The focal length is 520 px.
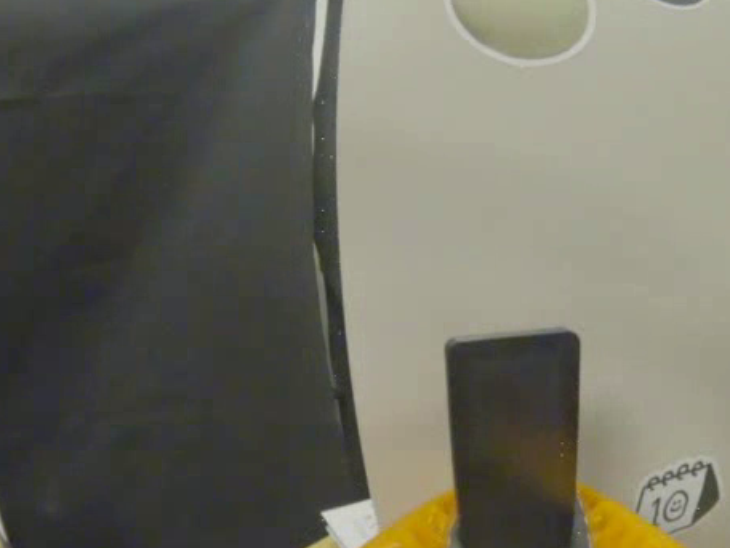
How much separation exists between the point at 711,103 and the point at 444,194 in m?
0.09

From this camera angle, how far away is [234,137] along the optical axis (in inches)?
34.03

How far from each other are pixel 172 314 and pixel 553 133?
794 millimetres

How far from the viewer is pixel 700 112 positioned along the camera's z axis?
12.3 centimetres

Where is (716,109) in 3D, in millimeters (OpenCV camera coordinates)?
(99, -59, 122)

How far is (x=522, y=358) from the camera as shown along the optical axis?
0.10 m

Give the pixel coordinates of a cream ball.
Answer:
(519, 4)

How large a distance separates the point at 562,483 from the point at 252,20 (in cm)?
99.5

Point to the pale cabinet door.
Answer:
[591,236]

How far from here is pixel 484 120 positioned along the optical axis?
0.417 feet

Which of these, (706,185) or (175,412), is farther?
(175,412)

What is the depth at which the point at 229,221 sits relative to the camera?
2.851 ft

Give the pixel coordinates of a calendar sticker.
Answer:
[677,495]

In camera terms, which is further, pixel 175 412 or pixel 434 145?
pixel 175 412

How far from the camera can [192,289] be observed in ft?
2.75

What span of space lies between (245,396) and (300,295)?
224 mm

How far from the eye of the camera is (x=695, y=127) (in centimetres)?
12.3

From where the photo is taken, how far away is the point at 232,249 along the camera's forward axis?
0.87 m

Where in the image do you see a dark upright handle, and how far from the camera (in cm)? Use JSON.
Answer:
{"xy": [513, 492], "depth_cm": 10.7}

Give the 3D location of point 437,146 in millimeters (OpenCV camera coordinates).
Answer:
(17, -37, 128)
